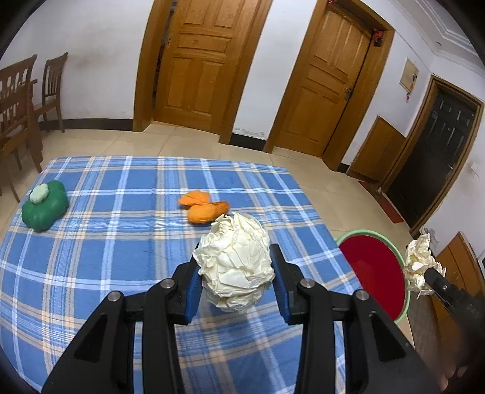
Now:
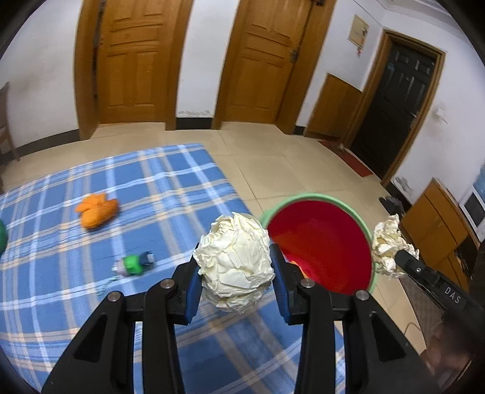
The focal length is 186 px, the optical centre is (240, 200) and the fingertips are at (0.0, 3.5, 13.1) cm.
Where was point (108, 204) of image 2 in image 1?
[223, 204]
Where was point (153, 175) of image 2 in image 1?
[252, 187]
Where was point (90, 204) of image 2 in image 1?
[197, 200]
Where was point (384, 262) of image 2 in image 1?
[415, 279]
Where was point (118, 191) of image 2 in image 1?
[220, 194]
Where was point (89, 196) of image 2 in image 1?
[192, 191]
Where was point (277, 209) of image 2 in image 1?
[341, 242]
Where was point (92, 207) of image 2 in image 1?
[201, 203]
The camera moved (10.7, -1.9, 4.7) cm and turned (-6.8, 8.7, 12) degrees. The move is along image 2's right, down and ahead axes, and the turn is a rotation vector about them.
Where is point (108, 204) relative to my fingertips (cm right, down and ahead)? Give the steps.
Match in image 1: (223, 204)
Lens distortion: too large to triangulate
Depth ≈ 19.4 cm
Right of the camera ≈ -16.8 cm
Down from the camera ≈ 0.4 cm
Offset = (right, down, depth) − fingertips = (-16.8, 0.4, 19.4) − (0.0, 3.5, 13.1) = (-16.8, -3.1, 6.3) cm
If I closed now, would that point be between the fingertips? no
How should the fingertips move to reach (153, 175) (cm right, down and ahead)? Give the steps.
Match in image 1: (252, 187)
Lens distortion: too large to triangulate
Depth ≈ 28.5 cm
Right of the camera ≈ -14.5 cm
Down from the camera ≈ -4.3 cm
Offset = (right, down, depth) − fingertips = (-14.5, -4.3, 28.5) − (0.0, 3.5, 13.1) = (-14.5, -7.8, 15.4) cm
If I closed now, would that point be between the fingertips? no
